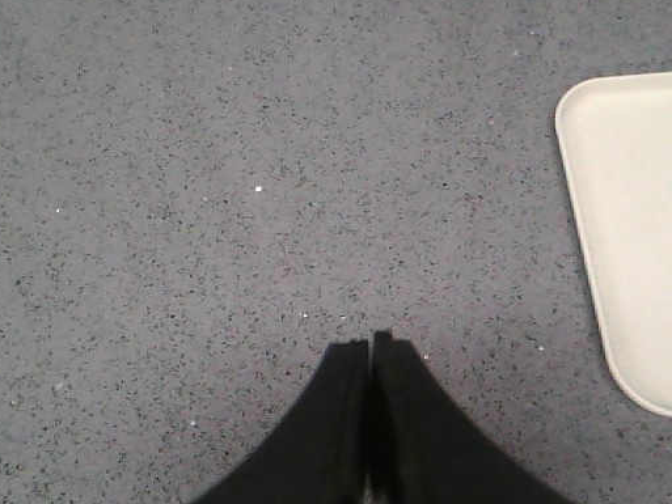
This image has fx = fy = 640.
Q1. What's the depth of the spot at pixel <546, 461> in this frame? No need to be exact.
A1. About 336mm.

Q2. What's the depth of the spot at pixel <472, 261> in this frame? No need to be exact.
A2. About 388mm.

Q3. What's the depth of the spot at pixel <597, 197> in this frame? No need to be exact.
A3. About 394mm.

Q4. What's the depth of the spot at pixel <487, 228> in this frame? No need to be exact.
A4. About 396mm.

Q5. What's the depth of the spot at pixel <62, 9> in this frame? No need to be exact.
A5. About 517mm.

Q6. What's the depth of the spot at pixel <464, 39> in this frame? No need to be exact.
A6. About 464mm.

